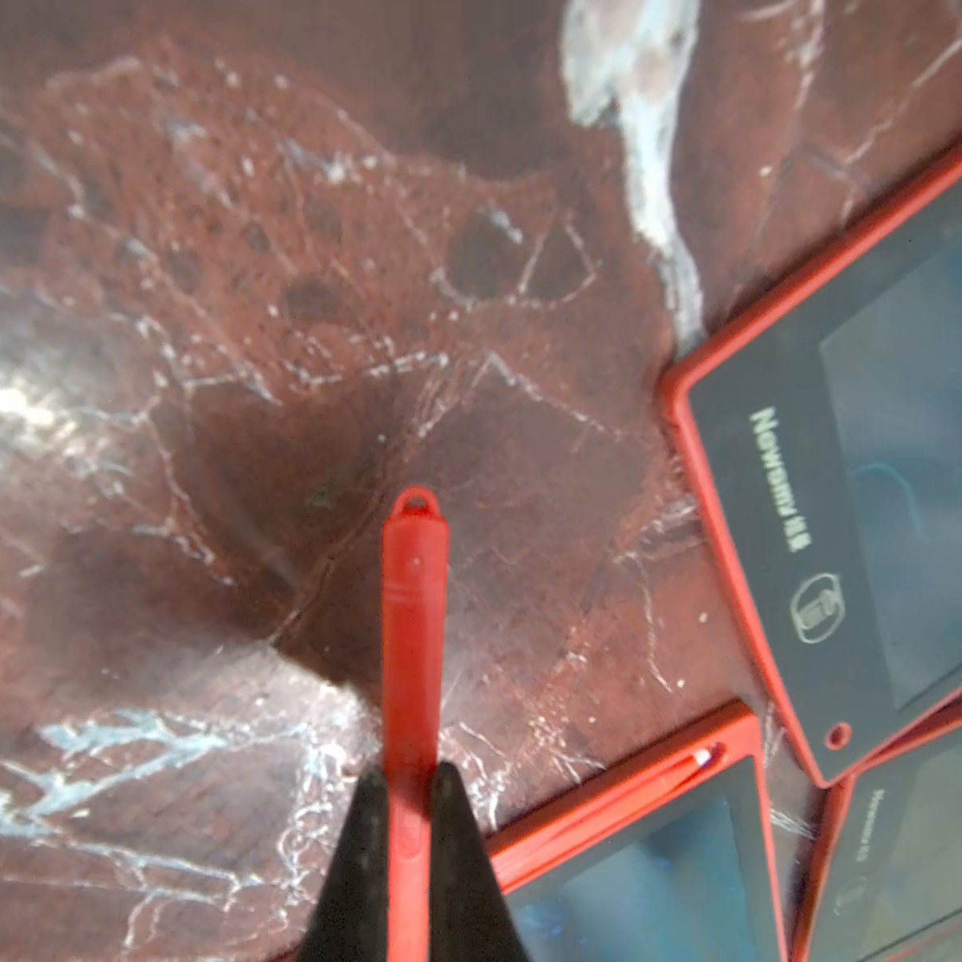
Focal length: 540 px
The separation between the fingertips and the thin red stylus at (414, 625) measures 35 mm.
